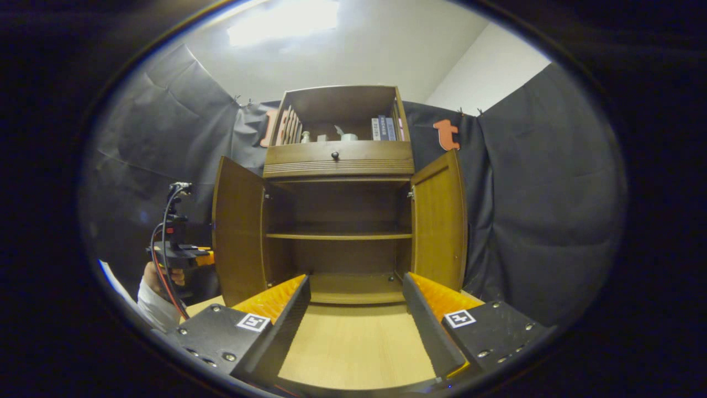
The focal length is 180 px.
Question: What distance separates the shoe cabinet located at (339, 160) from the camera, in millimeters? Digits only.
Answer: 603

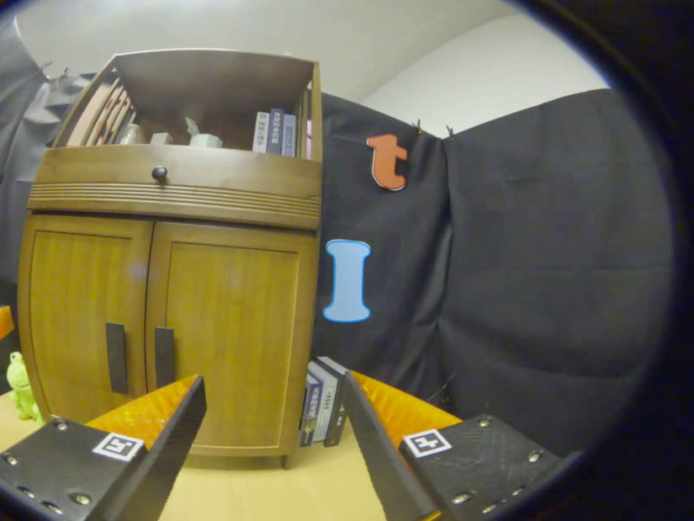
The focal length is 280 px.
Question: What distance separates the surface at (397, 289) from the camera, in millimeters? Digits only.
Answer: 986

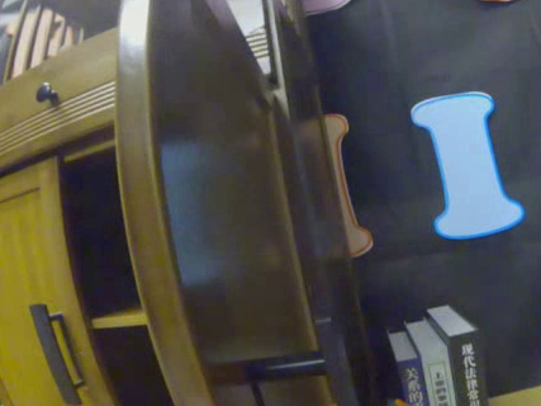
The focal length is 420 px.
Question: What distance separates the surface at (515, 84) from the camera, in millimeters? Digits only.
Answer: 664

